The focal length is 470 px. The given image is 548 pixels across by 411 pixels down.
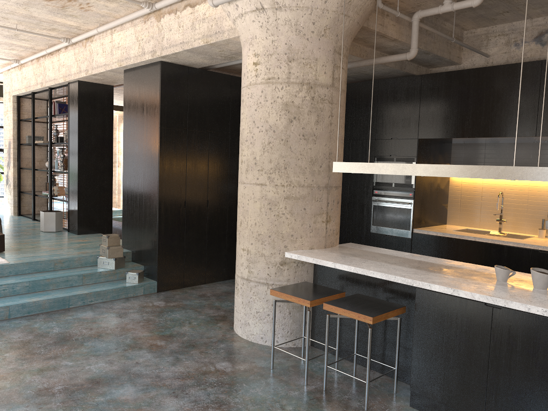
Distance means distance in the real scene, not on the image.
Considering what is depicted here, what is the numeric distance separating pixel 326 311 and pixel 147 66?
4.00m

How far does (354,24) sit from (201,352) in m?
3.41

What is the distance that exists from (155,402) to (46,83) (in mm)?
7105

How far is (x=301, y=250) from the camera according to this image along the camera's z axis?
4.46 meters

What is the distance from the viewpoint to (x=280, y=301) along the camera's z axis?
4016 millimetres

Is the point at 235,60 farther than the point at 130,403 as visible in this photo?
Yes

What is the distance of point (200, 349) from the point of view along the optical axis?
444cm

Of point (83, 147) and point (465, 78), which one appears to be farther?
point (83, 147)

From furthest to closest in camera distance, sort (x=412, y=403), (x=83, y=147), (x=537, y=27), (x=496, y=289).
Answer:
(x=83, y=147)
(x=537, y=27)
(x=412, y=403)
(x=496, y=289)

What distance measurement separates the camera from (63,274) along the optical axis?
5878mm

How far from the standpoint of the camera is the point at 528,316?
289cm

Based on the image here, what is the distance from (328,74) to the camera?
4.46 meters

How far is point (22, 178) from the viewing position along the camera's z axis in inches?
406

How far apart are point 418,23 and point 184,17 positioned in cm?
258

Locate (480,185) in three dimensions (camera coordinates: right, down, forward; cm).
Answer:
(296, -29, 680)

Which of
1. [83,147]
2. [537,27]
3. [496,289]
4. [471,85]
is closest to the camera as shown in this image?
[496,289]

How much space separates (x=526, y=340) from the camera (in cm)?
290

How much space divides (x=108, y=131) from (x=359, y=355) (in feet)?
20.1

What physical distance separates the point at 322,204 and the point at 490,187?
3.38 m

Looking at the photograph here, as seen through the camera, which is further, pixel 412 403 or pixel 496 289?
pixel 412 403

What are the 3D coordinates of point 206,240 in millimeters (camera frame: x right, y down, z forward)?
(-961, 494, 6794)

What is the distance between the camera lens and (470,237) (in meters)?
5.93

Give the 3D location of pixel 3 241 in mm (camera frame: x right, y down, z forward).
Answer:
(-3608, 482, 6329)
